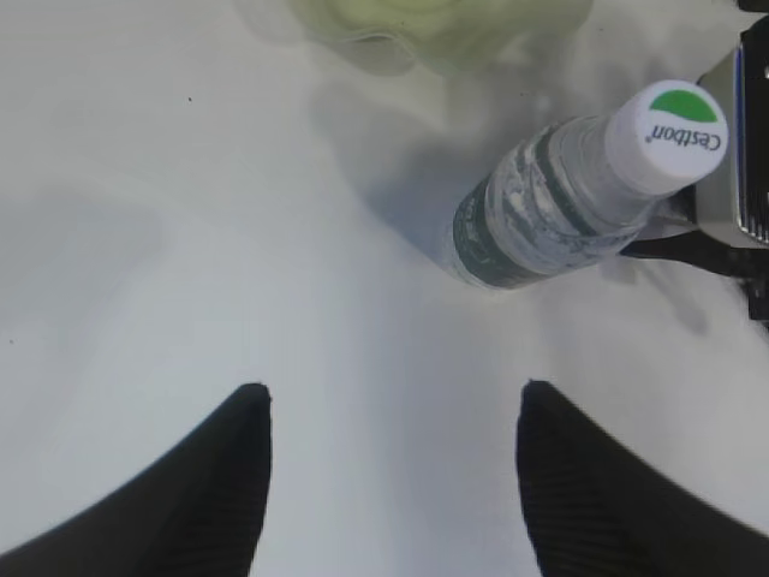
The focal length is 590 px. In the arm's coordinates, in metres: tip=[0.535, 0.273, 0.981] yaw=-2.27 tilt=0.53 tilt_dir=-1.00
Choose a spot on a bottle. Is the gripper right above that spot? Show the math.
Bottle: pixel (565, 198)
Going straight down, the gripper lands at: (324, 378)
Offset right in the picture: about 0.076 m
Offset up in the picture: about 0.070 m
Picture right, in the arm's axes = (cos(yaw), sin(yaw)) = (cos(-2.27), sin(-2.27)) = (-0.644, -0.765)
Picture up, in the arm's axes = (-sin(yaw), cos(yaw)) = (0.765, -0.644)
Move = offset right * picture right + offset up * picture up = 0.076 * (-0.644, -0.765) + 0.070 * (0.765, -0.644) = (0.005, -0.103) m
New position = tip + move = (0.535, 0.273) + (0.005, -0.103) = (0.540, 0.170) m
Length of the move = sqrt(0.005^2 + (-0.103)^2) = 0.103 m
Lined up (within 0.02 m)? 0.103 >= 0.02, so no
